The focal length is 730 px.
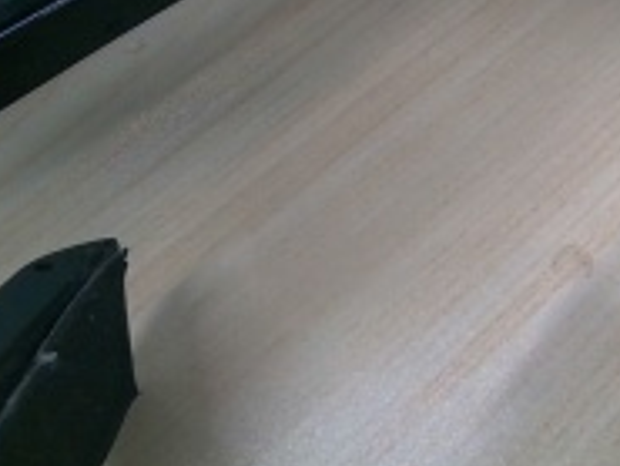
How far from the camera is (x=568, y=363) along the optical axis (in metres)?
0.102

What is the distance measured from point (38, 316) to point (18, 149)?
59 mm

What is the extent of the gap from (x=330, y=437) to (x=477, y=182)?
0.047 meters

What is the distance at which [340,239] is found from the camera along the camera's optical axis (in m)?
0.113

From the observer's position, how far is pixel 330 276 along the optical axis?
0.110 m

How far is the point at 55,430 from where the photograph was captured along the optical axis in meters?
0.072

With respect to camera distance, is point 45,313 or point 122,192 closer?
point 45,313

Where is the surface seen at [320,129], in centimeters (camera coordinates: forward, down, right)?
(12.3, -1.8, 0.2)

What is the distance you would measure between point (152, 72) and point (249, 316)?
0.051 meters

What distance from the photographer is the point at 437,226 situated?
0.114 meters

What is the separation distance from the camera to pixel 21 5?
0.123m

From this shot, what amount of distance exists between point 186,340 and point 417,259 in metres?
0.037

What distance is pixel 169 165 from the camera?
12.1cm

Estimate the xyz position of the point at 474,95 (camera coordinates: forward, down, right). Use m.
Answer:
(0.126, -0.024, 0.029)

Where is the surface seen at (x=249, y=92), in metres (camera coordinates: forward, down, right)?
(0.128, -0.025, -0.010)

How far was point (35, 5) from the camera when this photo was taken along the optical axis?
123 mm

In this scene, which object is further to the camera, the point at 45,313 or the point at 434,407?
the point at 434,407

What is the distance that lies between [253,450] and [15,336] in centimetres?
4.1

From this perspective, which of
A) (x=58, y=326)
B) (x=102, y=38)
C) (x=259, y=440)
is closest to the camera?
(x=58, y=326)

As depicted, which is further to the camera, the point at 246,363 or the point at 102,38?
the point at 102,38

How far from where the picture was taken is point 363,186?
11.8 cm

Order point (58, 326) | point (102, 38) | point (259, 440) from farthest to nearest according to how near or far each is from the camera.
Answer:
1. point (102, 38)
2. point (259, 440)
3. point (58, 326)
